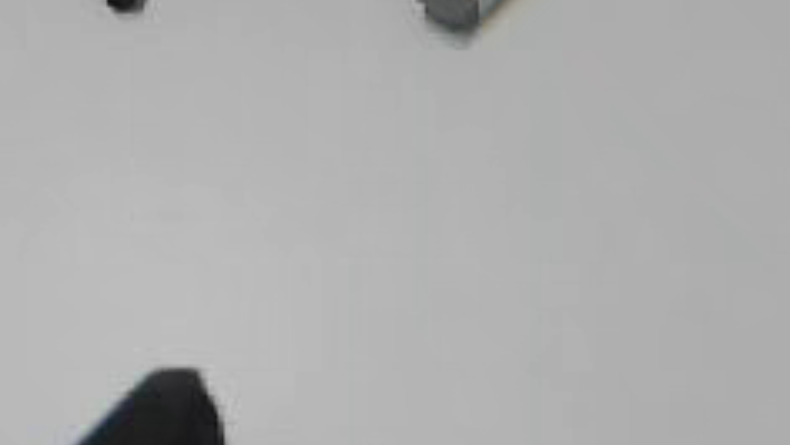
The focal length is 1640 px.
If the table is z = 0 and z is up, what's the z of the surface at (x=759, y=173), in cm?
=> Its height is 0.0cm.
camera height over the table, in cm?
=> The camera is at 32.9cm.
